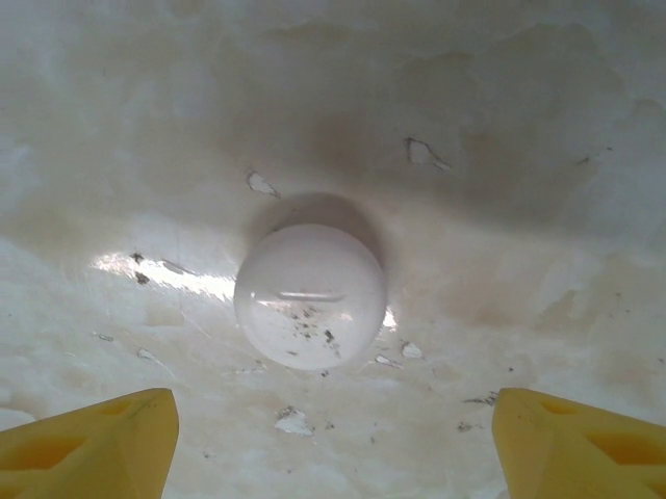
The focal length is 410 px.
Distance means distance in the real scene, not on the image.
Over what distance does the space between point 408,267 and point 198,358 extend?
0.086m

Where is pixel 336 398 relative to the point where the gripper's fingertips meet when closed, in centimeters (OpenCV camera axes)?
(0.1, 2.2, 6.8)

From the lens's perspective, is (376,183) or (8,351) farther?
(8,351)

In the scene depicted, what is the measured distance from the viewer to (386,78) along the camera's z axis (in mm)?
121

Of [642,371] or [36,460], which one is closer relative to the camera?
[36,460]

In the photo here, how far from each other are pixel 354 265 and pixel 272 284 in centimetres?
2.6

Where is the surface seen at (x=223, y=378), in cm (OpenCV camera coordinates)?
(-4.3, 4.9, 15.9)

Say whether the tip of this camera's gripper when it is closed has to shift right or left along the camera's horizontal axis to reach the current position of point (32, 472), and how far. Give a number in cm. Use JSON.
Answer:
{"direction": "left", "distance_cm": 4.4}

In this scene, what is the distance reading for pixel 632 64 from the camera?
0.119 meters

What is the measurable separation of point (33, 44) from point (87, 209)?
1.97 inches

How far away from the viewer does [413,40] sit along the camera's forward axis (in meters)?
0.117

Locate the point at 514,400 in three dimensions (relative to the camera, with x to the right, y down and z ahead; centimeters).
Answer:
(3.7, 3.0, 8.4)

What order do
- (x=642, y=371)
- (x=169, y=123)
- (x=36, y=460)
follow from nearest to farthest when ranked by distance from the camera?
1. (x=36, y=460)
2. (x=169, y=123)
3. (x=642, y=371)

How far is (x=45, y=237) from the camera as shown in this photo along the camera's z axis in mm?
140

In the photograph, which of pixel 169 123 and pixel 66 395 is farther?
pixel 66 395

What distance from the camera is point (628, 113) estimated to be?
0.123 metres

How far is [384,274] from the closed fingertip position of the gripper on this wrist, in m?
0.060

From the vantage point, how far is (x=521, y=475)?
0.267 feet

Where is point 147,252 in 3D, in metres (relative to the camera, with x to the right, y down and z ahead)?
(-0.064, -0.001, 0.141)

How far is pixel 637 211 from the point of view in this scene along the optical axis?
5.27 inches

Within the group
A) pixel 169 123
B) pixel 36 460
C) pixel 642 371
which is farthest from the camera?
pixel 642 371

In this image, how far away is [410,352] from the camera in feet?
0.505

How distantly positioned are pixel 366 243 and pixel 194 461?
12.2 cm

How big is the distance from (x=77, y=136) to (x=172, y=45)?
42 millimetres

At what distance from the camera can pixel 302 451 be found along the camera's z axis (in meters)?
0.172

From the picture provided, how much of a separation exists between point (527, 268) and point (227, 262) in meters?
0.104

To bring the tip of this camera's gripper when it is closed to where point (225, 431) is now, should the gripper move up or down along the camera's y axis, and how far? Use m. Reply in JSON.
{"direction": "down", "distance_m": 0.039}
